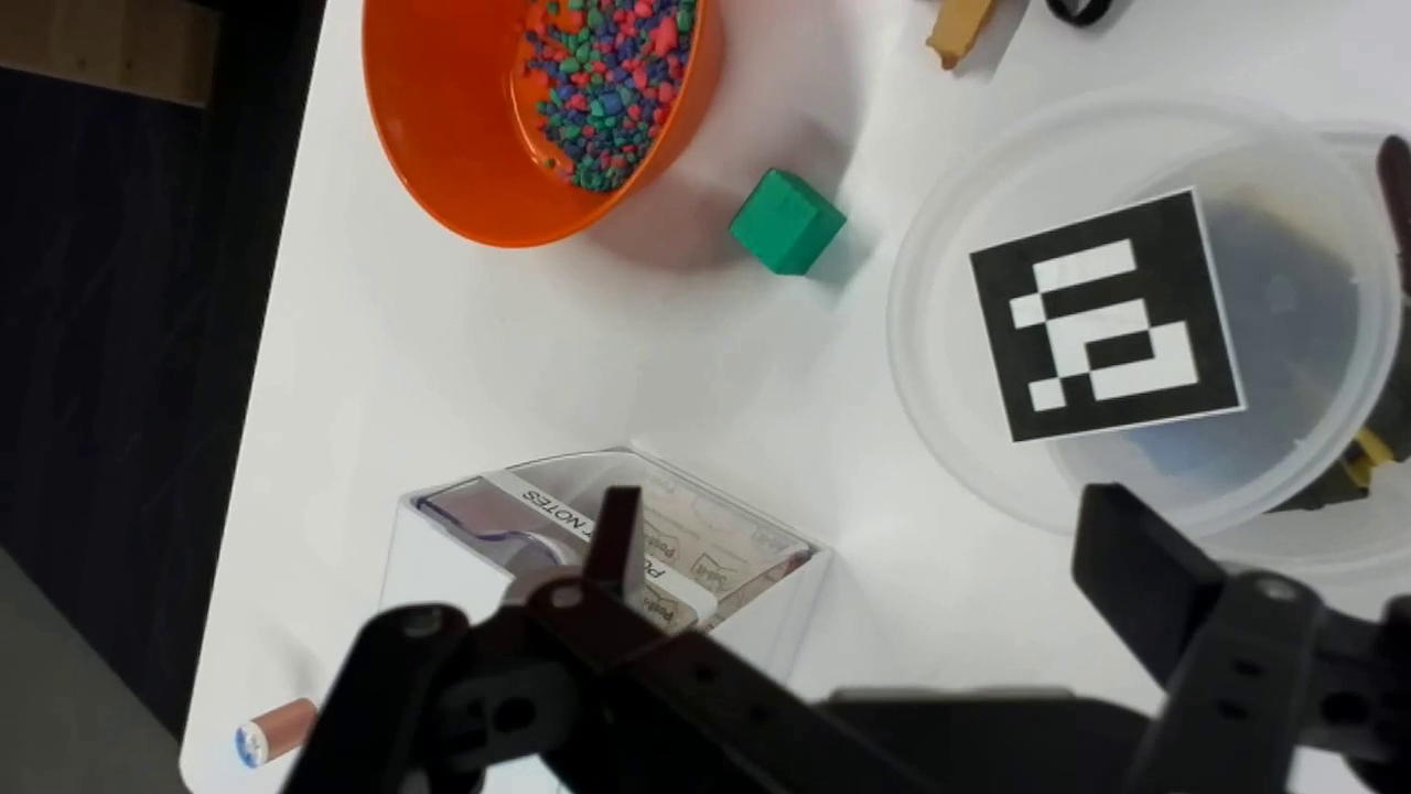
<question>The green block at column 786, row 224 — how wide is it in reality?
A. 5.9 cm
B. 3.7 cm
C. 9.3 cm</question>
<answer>B.</answer>
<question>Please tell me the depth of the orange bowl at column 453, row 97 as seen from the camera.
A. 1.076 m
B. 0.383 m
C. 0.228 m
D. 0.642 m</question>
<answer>B.</answer>
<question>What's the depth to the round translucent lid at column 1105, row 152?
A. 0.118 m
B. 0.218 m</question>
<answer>B.</answer>
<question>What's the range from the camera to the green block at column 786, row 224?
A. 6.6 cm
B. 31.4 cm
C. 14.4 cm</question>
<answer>B.</answer>
